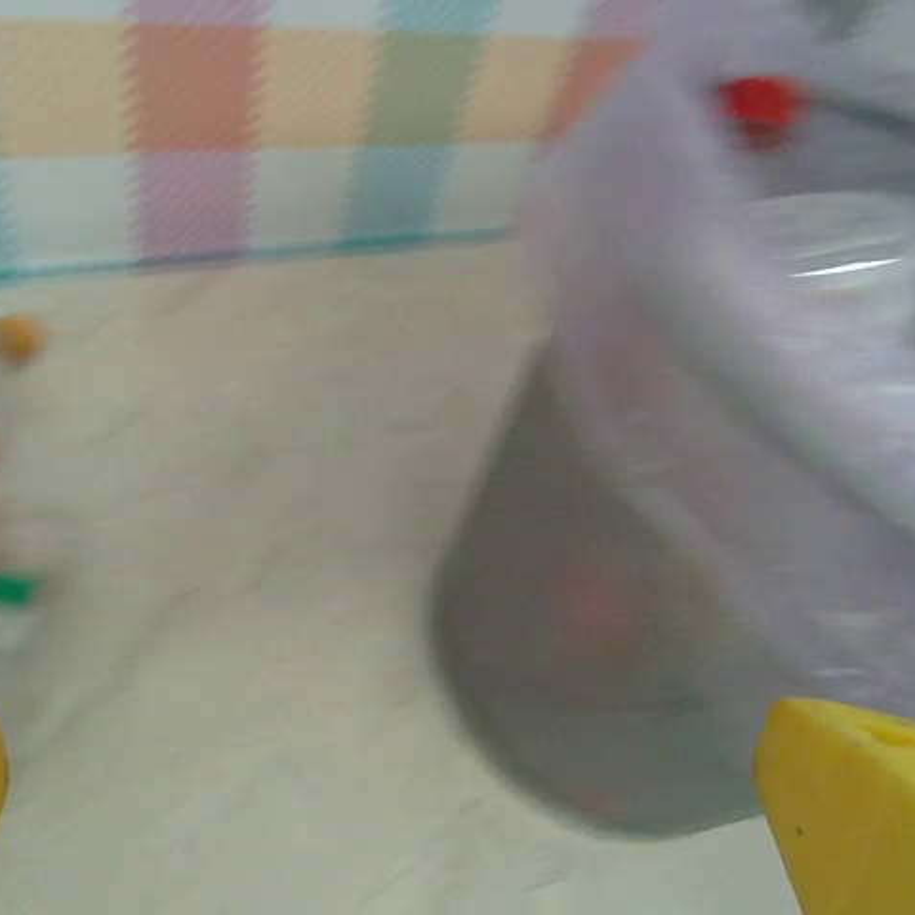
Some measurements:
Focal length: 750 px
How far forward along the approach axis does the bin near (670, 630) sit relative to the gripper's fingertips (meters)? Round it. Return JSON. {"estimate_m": 0.12}
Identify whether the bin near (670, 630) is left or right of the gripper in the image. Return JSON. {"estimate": "right"}
